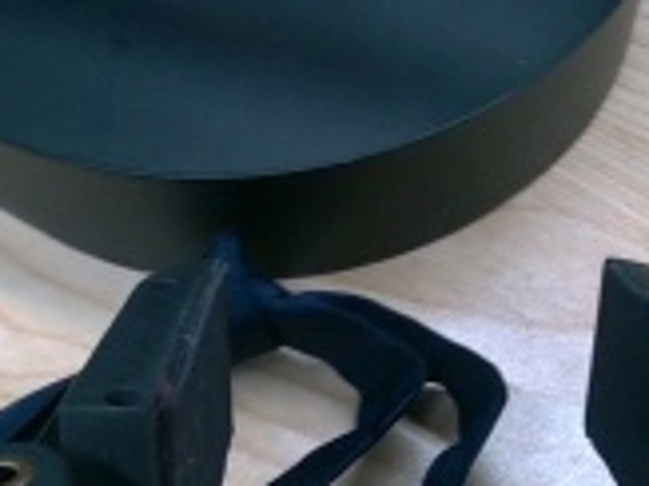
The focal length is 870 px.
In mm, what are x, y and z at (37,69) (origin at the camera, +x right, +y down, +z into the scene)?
(-59, -36, 183)

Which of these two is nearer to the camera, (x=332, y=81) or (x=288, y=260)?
(x=288, y=260)

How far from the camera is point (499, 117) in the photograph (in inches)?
5.16

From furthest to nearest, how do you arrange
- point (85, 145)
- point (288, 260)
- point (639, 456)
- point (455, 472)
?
point (85, 145) > point (288, 260) > point (455, 472) > point (639, 456)

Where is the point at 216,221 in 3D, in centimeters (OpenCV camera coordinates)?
(-1.7, -0.3, 13.5)

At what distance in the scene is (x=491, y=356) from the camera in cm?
13.9

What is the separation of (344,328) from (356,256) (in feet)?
0.10

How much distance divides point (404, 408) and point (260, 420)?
0.076 feet

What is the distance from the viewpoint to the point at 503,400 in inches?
5.16

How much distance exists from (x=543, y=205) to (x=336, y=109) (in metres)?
0.04

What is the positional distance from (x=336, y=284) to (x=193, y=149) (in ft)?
0.13

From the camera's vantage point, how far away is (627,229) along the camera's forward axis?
0.493 ft

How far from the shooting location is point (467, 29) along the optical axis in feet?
0.58

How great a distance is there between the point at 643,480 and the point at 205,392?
48mm

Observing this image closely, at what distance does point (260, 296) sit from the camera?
0.13m

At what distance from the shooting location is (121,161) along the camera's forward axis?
0.550 feet

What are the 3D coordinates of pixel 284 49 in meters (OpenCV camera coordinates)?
(-0.008, -0.039, 0.178)

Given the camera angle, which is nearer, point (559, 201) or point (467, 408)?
point (467, 408)

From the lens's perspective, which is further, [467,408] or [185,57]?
[185,57]

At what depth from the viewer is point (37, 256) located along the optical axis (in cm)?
15.9

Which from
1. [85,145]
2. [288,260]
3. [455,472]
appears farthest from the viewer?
[85,145]

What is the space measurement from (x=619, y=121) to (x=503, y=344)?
53 mm

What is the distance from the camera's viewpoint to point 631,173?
0.16 metres
